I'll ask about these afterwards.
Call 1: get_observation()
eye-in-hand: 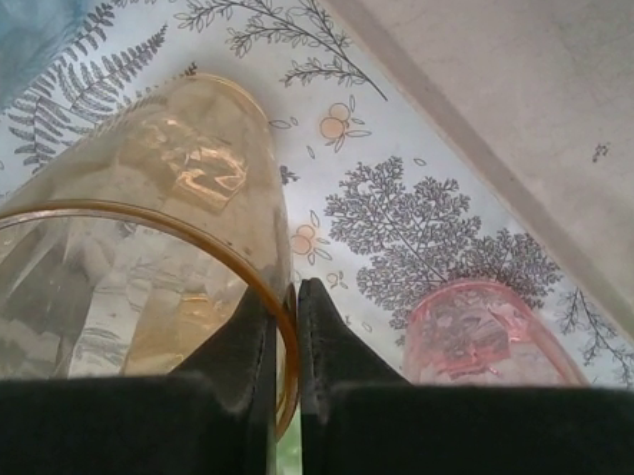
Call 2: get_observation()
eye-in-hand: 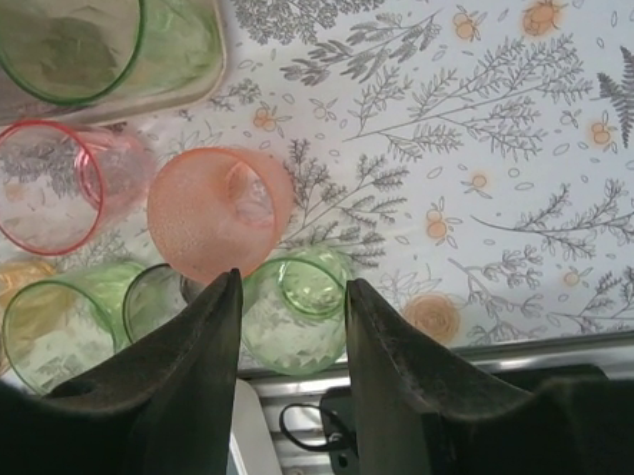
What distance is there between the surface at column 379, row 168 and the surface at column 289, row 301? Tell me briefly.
About 11.7 centimetres, straight-line.
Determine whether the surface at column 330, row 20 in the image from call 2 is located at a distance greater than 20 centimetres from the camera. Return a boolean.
True
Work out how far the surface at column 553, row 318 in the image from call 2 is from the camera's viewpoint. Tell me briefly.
38.7 centimetres or so.
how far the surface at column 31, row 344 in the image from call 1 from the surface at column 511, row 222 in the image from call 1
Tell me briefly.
Around 20.2 centimetres, point to point.
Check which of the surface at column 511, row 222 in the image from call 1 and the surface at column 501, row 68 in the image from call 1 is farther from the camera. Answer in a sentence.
The farther one is the surface at column 511, row 222 in the image from call 1.
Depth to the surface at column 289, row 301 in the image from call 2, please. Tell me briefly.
41.6 centimetres, roughly.
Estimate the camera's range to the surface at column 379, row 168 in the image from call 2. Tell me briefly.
I'd estimate 38.5 centimetres.
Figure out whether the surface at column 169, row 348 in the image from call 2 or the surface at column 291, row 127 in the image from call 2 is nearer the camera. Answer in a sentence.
I'd say the surface at column 169, row 348 in the image from call 2.
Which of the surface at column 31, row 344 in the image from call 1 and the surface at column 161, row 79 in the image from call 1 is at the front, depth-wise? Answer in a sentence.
The surface at column 31, row 344 in the image from call 1 is the nearer one.
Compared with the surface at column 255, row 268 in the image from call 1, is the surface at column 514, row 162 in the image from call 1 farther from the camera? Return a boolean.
True
